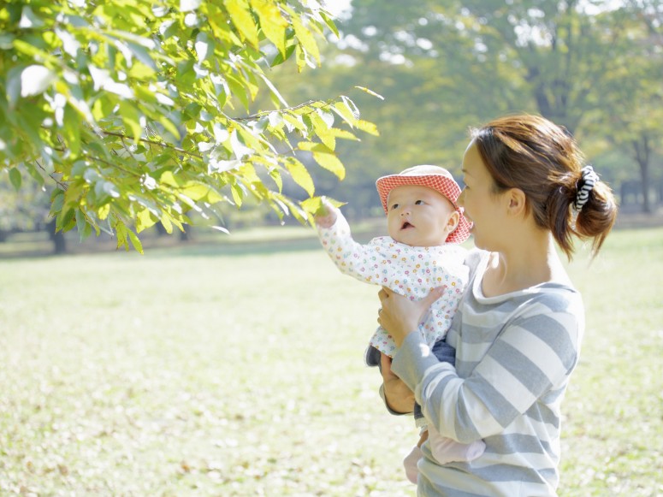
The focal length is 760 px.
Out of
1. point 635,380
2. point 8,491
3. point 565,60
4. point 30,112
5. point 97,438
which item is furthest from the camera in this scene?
point 565,60

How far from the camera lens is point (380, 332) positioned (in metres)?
2.39

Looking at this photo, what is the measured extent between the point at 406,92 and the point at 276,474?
3087cm

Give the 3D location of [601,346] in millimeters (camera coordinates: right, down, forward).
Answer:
(3195, 1153, 8990)

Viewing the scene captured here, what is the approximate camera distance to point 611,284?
45.3 feet

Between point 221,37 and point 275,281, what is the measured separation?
15.3 m

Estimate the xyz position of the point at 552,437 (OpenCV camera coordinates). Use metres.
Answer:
(0.60, 0.51, 2.07)

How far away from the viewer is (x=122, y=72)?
1.52 meters

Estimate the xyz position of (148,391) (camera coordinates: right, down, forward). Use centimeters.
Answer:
(-183, 143, 761)

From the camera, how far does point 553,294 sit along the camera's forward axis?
195 cm

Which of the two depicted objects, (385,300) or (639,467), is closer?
(385,300)

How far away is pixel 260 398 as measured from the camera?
24.1 ft

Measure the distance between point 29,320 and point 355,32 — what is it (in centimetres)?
2664

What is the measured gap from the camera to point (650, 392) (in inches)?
272

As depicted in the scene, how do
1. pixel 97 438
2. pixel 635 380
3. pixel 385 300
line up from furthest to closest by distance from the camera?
pixel 635 380
pixel 97 438
pixel 385 300

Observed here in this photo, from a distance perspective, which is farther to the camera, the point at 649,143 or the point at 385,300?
the point at 649,143

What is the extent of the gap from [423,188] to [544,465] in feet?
2.98

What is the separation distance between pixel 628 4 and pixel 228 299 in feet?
76.2

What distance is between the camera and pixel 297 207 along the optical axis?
1.75m

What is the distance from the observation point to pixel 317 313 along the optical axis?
12.1 m

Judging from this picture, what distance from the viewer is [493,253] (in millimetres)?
2442

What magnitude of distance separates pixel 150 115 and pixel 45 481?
14.0ft

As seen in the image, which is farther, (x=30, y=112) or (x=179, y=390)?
(x=179, y=390)
